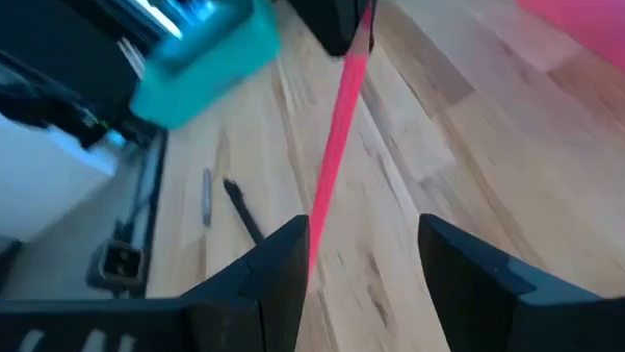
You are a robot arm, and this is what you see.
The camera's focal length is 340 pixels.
how far do I still have to push forward to be even with the pink bin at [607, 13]
I need it in centimetres. Digits only.
12.7
Teleop check: in the wrist view, should I jog up or down to line up with the pink bin, and how far, in centimetres?
7.4 up
Left or right: which way must the jaws travel to line up with the pink bin?
right
